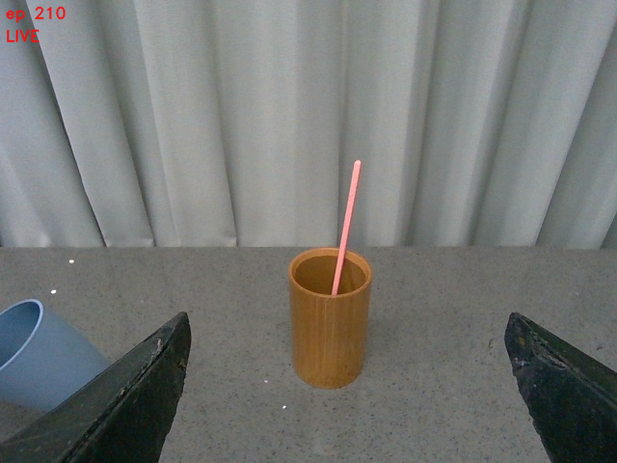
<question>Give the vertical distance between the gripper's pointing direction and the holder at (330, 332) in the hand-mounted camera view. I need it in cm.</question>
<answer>19.4 cm down</answer>
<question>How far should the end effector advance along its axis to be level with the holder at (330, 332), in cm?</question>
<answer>19.6 cm</answer>
